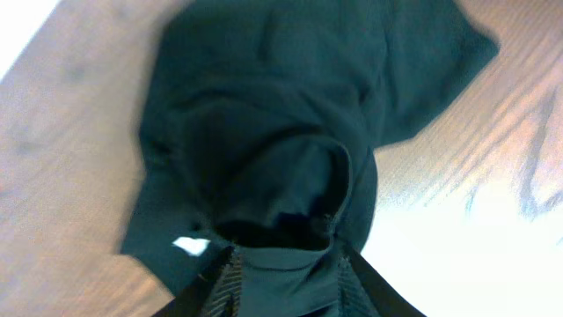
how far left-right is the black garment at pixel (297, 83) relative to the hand Roughly 0.5 in right for the black garment at pixel (297, 83).
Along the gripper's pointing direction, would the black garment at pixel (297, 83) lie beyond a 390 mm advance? No.
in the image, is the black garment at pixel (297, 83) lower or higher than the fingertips In the image, the black garment at pixel (297, 83) appears higher than the fingertips.
